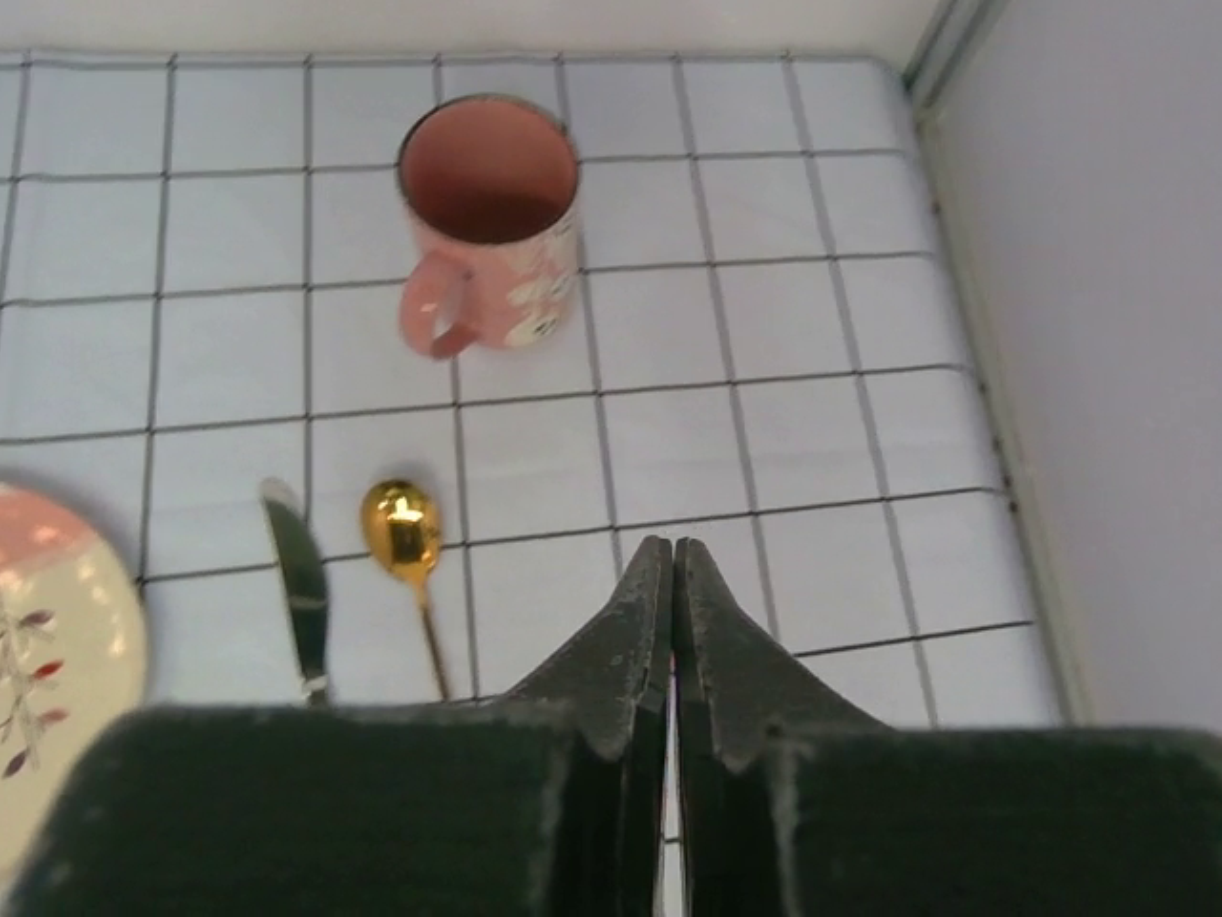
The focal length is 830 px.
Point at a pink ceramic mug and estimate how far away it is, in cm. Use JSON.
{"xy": [487, 167], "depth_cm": 42.9}
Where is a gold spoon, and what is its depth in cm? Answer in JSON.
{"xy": [398, 507], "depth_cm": 42.5}
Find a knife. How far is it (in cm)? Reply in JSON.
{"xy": [291, 535], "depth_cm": 43.7}
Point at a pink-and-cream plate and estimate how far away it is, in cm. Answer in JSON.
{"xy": [4, 610], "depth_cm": 40.0}
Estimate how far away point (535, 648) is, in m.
0.438
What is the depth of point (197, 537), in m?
0.431
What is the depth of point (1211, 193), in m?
0.391
